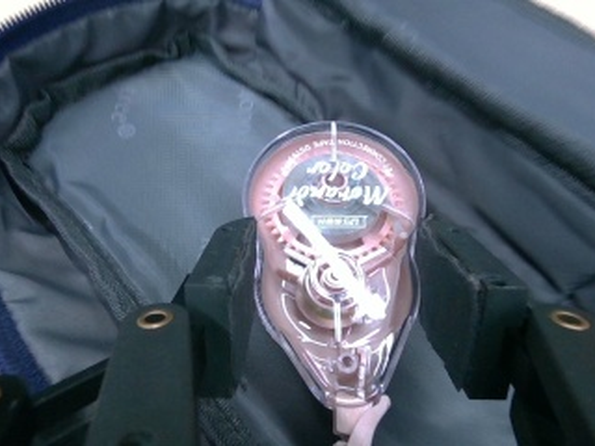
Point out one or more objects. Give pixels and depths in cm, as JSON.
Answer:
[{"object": "tape dispenser", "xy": [331, 251], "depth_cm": 9.1}]

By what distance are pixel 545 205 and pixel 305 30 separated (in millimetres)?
104

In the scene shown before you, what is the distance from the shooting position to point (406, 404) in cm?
11.7

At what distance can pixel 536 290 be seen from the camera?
0.13 meters

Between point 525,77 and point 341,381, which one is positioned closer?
point 341,381

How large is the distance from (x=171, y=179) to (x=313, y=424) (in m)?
0.10

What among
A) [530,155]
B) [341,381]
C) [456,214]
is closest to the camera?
[341,381]

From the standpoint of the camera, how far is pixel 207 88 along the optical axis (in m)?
0.17

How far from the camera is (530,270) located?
4.98 inches

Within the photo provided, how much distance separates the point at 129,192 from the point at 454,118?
4.40 inches

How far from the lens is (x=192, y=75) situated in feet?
0.56

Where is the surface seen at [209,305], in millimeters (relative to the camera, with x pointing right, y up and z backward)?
(-15, -14, -69)

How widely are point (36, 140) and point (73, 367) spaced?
3.52 inches

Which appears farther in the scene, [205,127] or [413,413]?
[205,127]

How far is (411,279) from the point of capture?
9.3 cm

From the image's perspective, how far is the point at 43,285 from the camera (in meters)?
0.11

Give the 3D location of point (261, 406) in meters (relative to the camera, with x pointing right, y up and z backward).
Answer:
(-0.010, -0.051, -0.113)

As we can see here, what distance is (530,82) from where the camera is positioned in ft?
0.41
